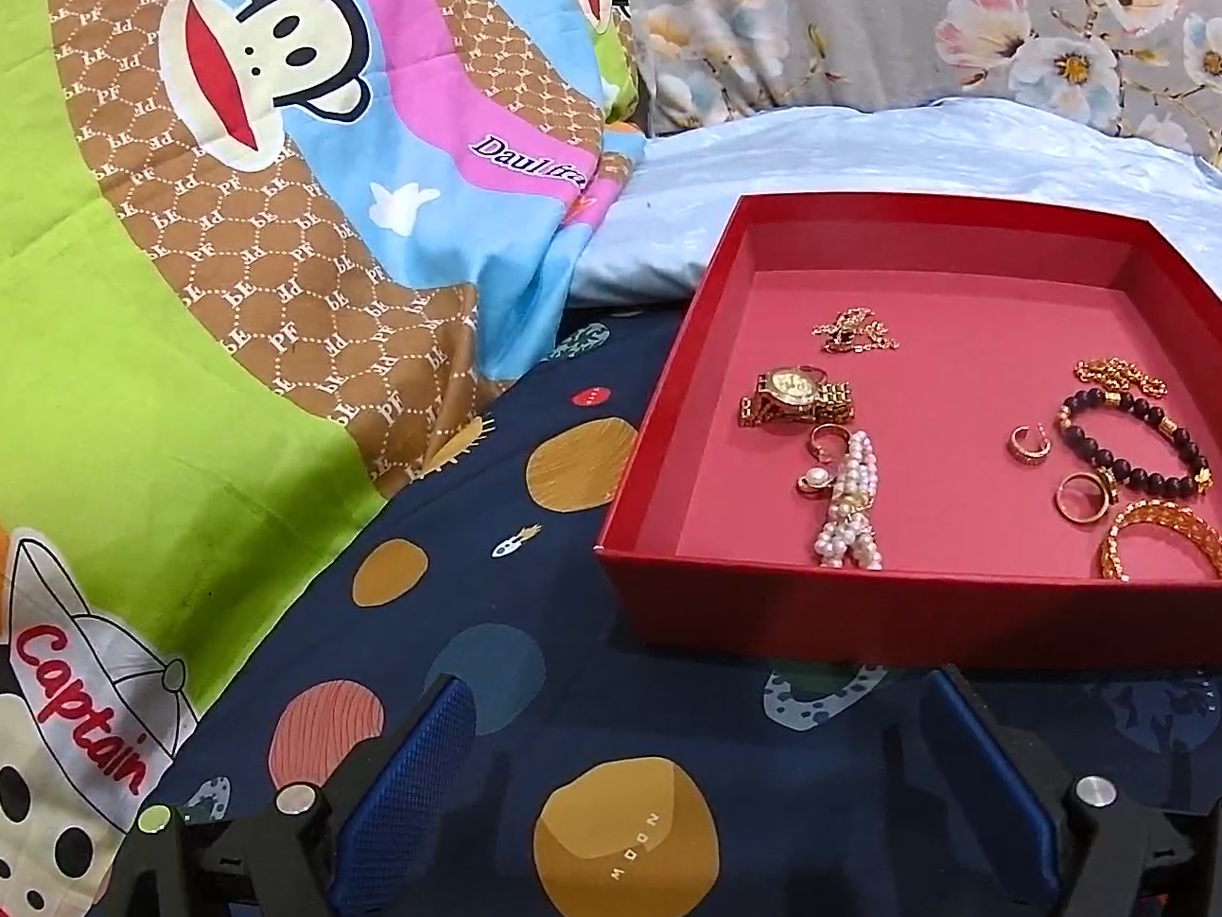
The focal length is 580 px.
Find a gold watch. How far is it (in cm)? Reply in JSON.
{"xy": [788, 395], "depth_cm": 21.3}
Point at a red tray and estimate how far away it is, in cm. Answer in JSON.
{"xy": [993, 296], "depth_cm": 26.5}
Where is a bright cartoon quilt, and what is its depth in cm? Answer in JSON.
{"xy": [278, 172], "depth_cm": 25.0}
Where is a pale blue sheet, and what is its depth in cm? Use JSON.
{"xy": [977, 143], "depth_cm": 68.3}
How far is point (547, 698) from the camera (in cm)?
16.0
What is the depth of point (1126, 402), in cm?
19.7
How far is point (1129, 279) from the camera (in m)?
0.25
